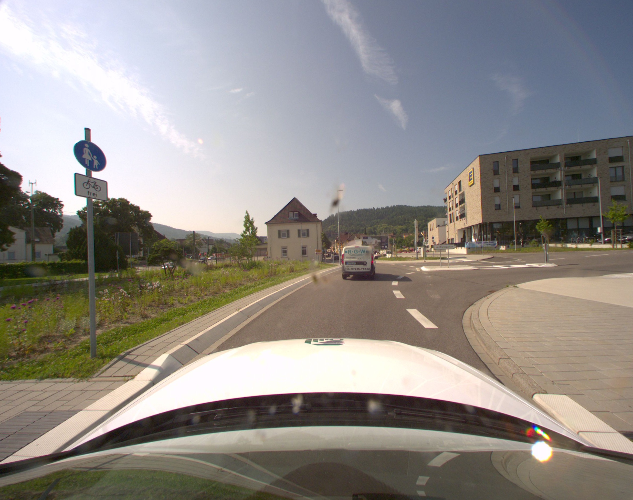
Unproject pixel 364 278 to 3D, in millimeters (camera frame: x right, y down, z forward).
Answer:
(2456, 1652, 13229)

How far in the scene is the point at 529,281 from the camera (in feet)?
31.7

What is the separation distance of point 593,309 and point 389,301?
4.33 meters

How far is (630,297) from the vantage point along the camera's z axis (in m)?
6.24

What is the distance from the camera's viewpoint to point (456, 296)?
7.51 metres

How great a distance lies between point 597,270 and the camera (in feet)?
43.8

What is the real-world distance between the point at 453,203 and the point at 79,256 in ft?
244

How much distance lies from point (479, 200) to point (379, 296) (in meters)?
46.7

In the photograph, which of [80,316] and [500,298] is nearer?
[80,316]

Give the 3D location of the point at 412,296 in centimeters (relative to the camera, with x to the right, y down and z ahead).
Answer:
(296, 154, 762)

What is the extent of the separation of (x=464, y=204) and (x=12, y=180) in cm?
6937

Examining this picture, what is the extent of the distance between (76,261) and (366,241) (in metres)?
50.2

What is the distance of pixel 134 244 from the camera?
43527mm

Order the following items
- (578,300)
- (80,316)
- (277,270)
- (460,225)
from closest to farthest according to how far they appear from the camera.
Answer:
(80,316) → (578,300) → (277,270) → (460,225)

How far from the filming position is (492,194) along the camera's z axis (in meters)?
42.1

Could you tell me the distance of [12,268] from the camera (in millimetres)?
27051

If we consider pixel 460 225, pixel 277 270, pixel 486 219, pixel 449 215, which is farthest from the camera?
pixel 449 215

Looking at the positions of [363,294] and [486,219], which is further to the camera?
[486,219]

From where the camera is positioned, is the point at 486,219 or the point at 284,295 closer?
the point at 284,295

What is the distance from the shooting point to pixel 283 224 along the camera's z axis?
1986 inches

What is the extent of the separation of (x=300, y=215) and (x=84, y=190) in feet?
159

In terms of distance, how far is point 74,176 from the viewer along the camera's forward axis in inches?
126

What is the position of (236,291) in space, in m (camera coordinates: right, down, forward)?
(-3.46, 1.74, 9.74)
